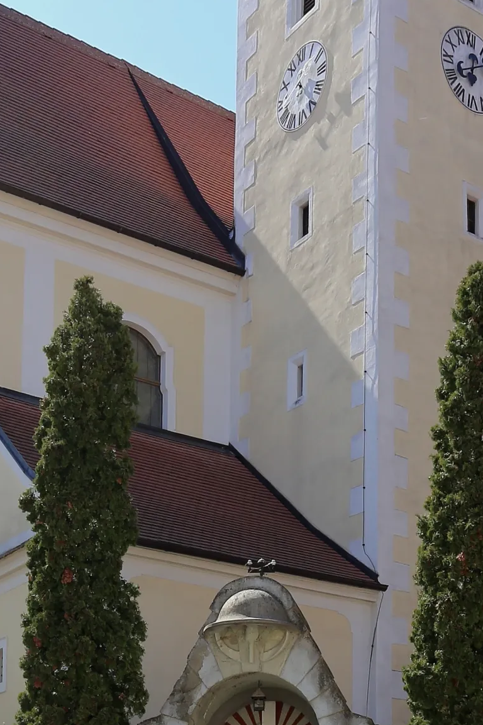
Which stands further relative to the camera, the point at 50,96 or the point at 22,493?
the point at 50,96

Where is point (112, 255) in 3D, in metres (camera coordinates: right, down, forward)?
(-1.81, -1.51, 25.40)

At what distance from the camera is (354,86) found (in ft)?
82.6

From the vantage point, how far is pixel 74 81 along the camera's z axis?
93.0ft

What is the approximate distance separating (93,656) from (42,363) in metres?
7.96

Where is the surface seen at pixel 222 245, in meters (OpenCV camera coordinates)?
(-0.29, -1.77, 27.24)

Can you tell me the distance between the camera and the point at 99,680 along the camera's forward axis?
1675 centimetres

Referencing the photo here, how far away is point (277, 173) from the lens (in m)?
26.9

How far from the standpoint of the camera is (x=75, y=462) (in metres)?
17.2

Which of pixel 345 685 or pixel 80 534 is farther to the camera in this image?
pixel 345 685

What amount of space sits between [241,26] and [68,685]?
1485 cm

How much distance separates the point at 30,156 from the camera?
2535 cm

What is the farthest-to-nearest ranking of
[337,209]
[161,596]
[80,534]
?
[337,209] > [161,596] > [80,534]

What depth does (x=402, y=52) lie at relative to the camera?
25.1 metres

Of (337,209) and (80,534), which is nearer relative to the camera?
(80,534)

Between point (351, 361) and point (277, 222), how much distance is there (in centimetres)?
357

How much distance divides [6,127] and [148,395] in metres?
4.32

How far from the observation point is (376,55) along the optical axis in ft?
81.5

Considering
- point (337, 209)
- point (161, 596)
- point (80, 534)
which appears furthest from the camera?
point (337, 209)

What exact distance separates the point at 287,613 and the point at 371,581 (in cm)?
608

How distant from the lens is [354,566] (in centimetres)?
2274

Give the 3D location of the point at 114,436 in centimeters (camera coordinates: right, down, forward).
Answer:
(-122, 70, 1741)

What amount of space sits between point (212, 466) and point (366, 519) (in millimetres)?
2776
